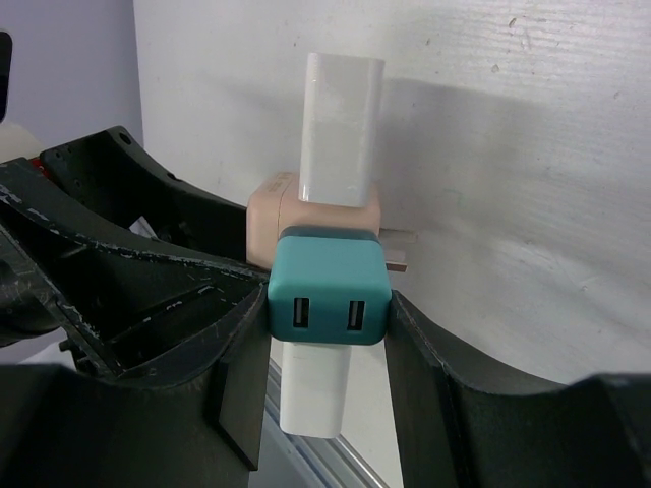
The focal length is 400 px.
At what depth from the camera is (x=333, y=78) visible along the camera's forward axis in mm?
144

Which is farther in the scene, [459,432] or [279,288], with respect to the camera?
[279,288]

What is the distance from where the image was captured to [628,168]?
5.84 inches

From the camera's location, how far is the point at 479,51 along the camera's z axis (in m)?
0.183

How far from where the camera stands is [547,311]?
18.3cm

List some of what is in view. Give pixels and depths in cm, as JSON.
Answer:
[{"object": "teal plug", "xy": [328, 295], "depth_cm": 12.6}]

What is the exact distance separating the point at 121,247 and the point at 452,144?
16.0cm

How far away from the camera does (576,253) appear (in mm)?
168

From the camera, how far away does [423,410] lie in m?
0.087

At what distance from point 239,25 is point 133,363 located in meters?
0.290

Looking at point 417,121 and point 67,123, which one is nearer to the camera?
point 417,121

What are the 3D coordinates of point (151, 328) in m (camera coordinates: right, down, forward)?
(-0.078, 0.034, 0.170)

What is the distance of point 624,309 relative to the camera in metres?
0.159

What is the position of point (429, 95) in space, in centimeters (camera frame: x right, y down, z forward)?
(5.0, -8.1, 20.8)

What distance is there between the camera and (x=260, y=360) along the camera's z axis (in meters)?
0.120

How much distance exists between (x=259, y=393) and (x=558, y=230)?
14.0 centimetres

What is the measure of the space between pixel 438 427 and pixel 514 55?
0.163m

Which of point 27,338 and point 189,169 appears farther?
point 189,169
